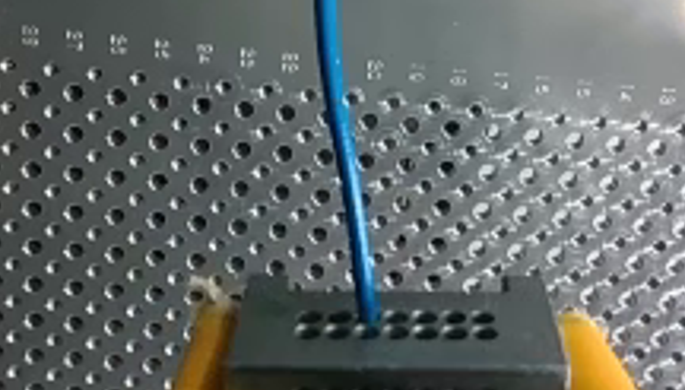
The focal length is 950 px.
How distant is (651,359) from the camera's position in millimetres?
490

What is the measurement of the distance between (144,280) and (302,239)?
0.08 m

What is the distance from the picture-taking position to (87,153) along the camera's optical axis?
466 millimetres

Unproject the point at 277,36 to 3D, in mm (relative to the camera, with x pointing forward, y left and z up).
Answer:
(445, 30, 74)

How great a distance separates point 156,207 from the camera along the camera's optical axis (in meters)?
0.47

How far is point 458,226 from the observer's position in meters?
0.47

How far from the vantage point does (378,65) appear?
44.7 centimetres

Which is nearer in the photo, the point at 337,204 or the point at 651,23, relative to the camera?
the point at 651,23

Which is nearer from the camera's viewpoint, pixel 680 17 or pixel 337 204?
pixel 680 17

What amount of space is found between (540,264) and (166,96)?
0.660 ft

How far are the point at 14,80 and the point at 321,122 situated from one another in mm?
145

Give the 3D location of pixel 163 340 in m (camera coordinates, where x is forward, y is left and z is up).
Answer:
(0.495, 0.092, -0.075)

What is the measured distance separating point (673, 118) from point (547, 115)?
0.06 m

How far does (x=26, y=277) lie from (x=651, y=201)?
0.31m

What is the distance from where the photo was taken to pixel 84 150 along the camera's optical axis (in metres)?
0.47

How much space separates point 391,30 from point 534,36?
6.6 cm

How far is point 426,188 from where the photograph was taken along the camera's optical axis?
1.540ft

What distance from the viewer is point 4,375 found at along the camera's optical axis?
504 millimetres

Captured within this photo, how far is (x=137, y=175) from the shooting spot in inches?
18.43

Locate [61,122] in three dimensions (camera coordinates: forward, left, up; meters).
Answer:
(0.461, 0.133, 0.035)
